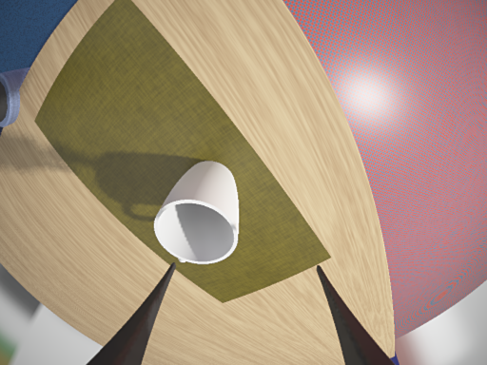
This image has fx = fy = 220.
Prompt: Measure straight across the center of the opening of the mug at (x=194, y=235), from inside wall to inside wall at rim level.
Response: 0.067m

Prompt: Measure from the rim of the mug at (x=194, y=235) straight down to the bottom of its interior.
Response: 0.088m

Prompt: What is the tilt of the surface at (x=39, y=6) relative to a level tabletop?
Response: 90°

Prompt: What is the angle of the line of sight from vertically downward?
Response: 28°

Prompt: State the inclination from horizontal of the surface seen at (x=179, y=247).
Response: 90°

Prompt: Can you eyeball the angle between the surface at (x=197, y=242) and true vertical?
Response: 1°

